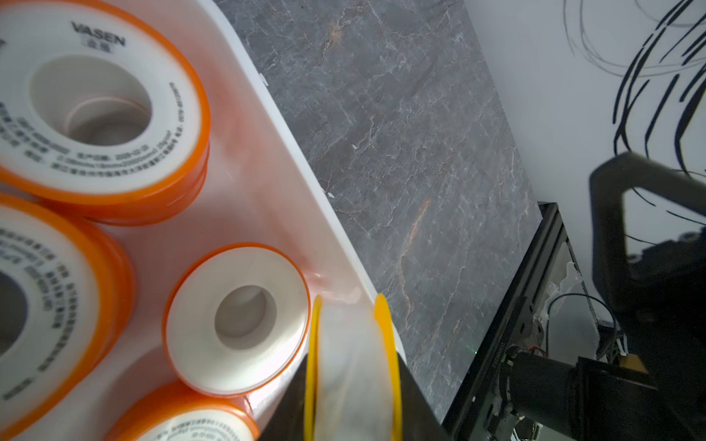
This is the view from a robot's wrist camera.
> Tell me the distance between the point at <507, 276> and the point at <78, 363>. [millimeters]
Roughly 395 millimeters in a straight line.
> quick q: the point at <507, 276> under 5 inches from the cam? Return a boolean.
False
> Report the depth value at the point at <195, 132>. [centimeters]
It's about 10.1 centimeters away.
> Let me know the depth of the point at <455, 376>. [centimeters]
Somewhere near 25.6 centimeters.
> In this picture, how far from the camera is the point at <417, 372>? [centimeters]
It's about 22.7 centimeters away.
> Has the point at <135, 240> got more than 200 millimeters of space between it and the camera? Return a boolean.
False
